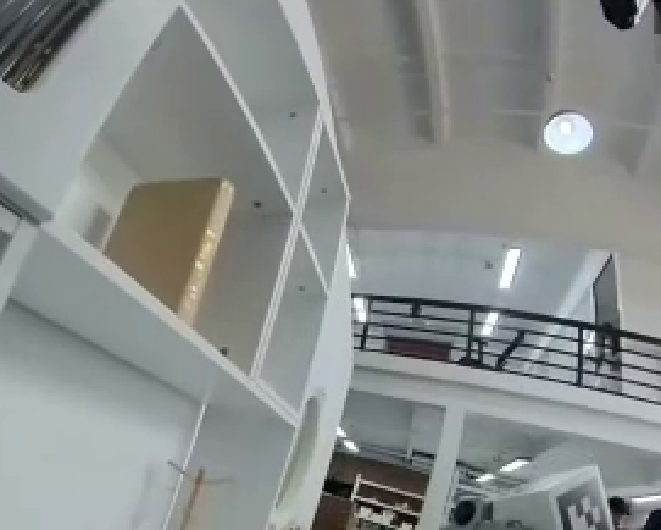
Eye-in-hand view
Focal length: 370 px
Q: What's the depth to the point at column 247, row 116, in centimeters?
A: 51.8
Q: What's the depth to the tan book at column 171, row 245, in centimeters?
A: 45.3
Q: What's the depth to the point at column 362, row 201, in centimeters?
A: 551.4
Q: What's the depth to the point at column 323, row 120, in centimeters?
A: 88.0
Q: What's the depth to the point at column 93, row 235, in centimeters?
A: 51.4
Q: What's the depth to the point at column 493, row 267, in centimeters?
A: 559.0
